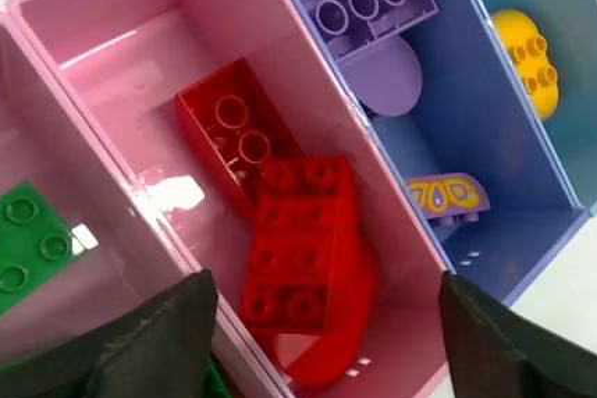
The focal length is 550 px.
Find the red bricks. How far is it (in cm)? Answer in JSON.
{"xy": [304, 252], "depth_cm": 18.6}
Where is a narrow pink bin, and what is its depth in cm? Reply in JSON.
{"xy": [123, 29], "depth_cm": 20.7}
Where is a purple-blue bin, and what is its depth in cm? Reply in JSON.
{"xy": [521, 169], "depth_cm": 24.4}
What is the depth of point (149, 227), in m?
0.15
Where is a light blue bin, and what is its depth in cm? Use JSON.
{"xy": [589, 9], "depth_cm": 25.6}
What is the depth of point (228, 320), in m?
0.16
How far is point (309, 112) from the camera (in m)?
0.20
